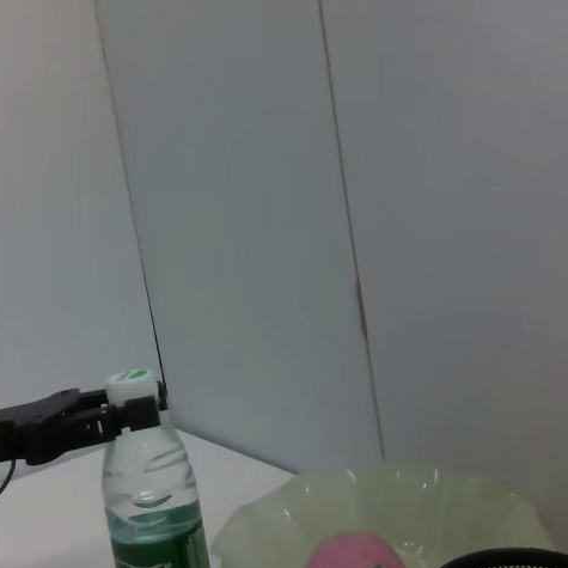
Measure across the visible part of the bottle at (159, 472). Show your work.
True size ≈ 5.7 cm
Edge pixels: (102, 482), (191, 468)
Size in pixels = √((191 - 102)² + (482 - 468)²) = 90 px
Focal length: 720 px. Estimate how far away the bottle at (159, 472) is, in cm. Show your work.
Depth = focal length · true size / size in pixels = 720 · 5.7 / 90 = 45.6 cm
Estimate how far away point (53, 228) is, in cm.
87.7
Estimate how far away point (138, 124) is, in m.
0.87
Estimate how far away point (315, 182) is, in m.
0.62
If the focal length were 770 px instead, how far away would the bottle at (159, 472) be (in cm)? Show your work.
Depth = focal length · true size / size in pixels = 770 · 5.7 / 90 = 48.8 cm
